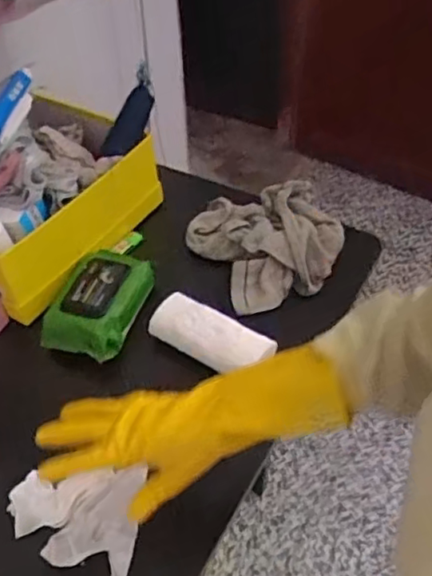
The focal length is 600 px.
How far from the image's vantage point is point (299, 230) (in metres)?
0.837

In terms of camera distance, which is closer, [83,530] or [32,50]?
[83,530]

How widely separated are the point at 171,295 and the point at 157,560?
31.0cm

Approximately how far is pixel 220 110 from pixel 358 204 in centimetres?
64.4

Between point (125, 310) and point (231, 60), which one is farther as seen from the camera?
point (231, 60)

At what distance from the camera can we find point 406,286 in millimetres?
1809

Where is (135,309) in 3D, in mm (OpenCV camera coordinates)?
(-101, 28, 753)

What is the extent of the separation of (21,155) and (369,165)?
1.739 meters

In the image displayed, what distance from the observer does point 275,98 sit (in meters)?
2.445

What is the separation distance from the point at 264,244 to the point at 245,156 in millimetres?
1628

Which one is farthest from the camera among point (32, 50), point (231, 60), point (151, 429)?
point (231, 60)

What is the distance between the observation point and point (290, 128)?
2.342 m

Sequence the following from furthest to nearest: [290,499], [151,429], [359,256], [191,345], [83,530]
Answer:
[290,499]
[359,256]
[191,345]
[83,530]
[151,429]

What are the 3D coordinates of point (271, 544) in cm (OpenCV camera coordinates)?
(12.4, 56.6, 129.4)

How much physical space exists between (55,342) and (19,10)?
40.5 cm

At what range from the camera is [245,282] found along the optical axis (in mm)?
814

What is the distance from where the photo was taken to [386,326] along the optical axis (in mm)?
481

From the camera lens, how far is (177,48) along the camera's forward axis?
5.065ft

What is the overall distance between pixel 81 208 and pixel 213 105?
162.4cm

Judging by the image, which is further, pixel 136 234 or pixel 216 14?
pixel 216 14

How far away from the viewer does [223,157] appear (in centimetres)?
235.0

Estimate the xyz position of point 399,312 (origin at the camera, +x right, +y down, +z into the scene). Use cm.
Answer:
(14.5, 2.0, 47.7)

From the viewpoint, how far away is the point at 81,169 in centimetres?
82.2
